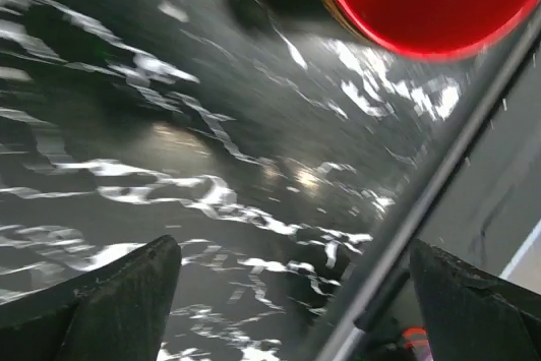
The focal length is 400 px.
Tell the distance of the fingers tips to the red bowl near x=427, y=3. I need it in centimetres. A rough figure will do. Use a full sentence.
From the end effector fingertips to the red bowl near x=427, y=3 it is 13 centimetres.
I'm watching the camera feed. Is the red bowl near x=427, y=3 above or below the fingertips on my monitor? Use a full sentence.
The red bowl near x=427, y=3 appears above the fingertips in the shot.
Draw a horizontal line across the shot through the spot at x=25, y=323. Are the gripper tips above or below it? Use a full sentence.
In the shot, the gripper tips are above the spot at x=25, y=323.
